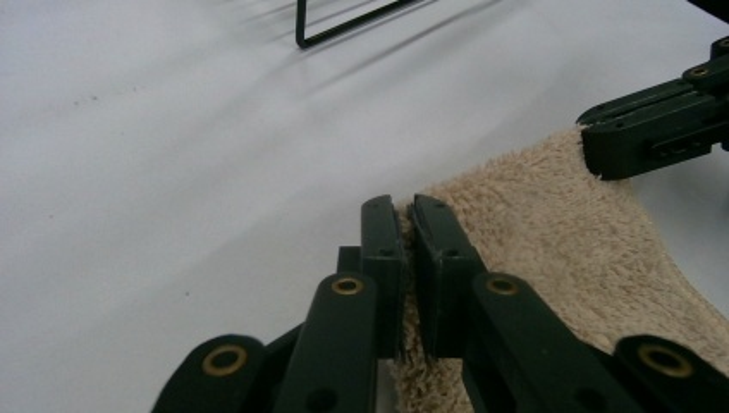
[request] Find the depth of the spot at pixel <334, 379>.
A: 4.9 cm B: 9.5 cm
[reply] A: 4.9 cm
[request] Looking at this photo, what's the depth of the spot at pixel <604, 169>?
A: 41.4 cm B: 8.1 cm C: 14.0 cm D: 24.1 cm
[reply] C: 14.0 cm
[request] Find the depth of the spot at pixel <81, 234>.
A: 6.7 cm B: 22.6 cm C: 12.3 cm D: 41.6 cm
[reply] C: 12.3 cm
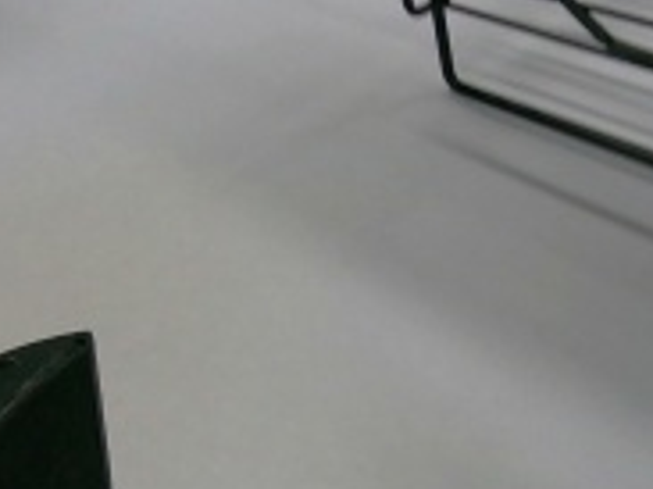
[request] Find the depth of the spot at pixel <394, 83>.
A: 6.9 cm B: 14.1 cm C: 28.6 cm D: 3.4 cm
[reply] C: 28.6 cm
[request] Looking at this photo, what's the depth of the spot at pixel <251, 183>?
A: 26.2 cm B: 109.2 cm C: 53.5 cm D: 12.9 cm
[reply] A: 26.2 cm
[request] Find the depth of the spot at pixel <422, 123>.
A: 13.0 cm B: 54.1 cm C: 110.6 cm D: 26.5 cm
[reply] D: 26.5 cm
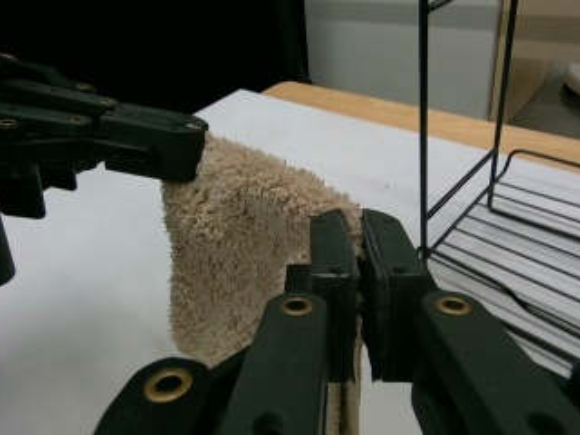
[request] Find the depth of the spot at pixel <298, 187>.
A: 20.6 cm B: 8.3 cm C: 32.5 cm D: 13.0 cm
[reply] D: 13.0 cm
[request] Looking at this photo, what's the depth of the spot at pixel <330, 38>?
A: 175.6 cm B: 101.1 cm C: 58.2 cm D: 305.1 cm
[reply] A: 175.6 cm
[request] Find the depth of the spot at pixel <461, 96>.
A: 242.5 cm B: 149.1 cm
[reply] B: 149.1 cm
